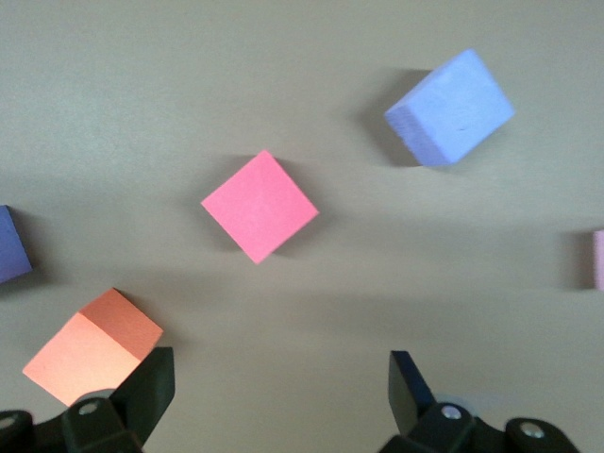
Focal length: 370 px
Which way should the camera pan to bring the orange block at (x=109, y=335) to the centre of the view, right or left? left
After releasing the pink block at (x=259, y=207), which way in the camera image should the wrist move to get to the orange block at (x=109, y=335), right or left? left
If the light blue block at (x=458, y=106) were pushed directly away from the purple block at (x=15, y=264), would it move to the left or right in the image? right
If I nudge the purple block at (x=15, y=264) away from the light blue block at (x=458, y=106), which way does it travel in the photo, right or left? left
